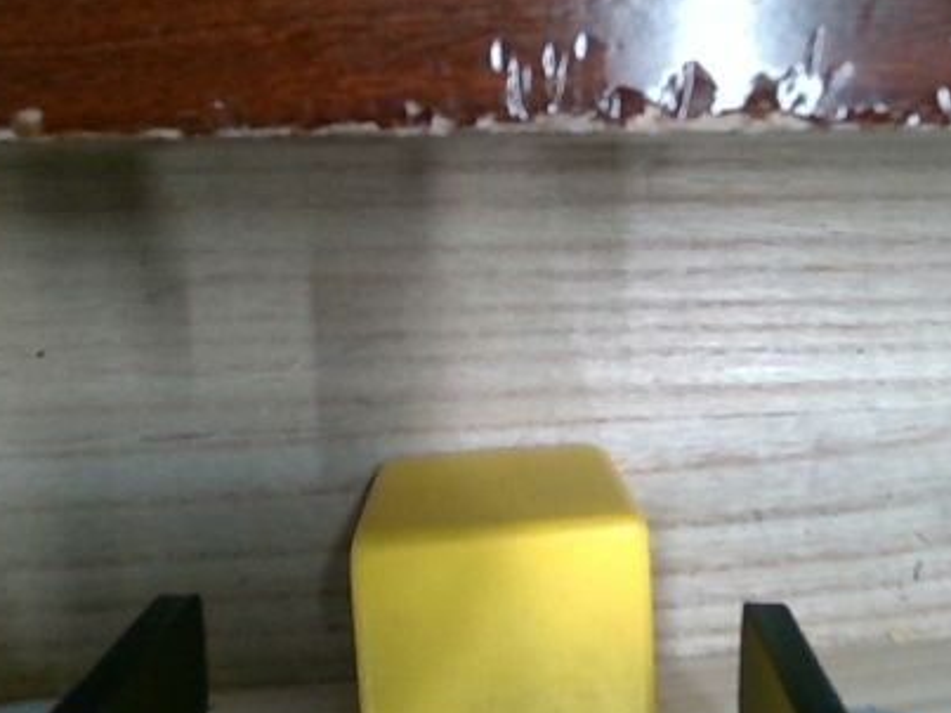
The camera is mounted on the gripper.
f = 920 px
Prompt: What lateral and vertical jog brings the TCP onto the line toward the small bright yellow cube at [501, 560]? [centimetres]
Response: 0.4 cm right; 1.6 cm up.

